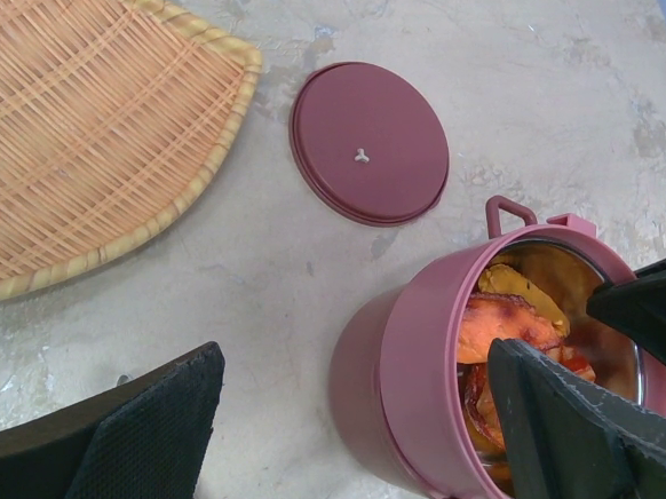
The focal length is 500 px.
Query: In the camera image, is it false that the lid at (367, 141) isn't on the food at (499, 314)'s left?
Result: Yes.
Query: Which word wrongly describes where the food at (499, 314) is relative to the lid at (367, 141), right or left?
Result: Left.
Query: Which of the lid at (367, 141) or the food at (499, 314) would a ball rolled straight from the camera at constant speed hit first, if aimed at each in turn?
Result: The food.
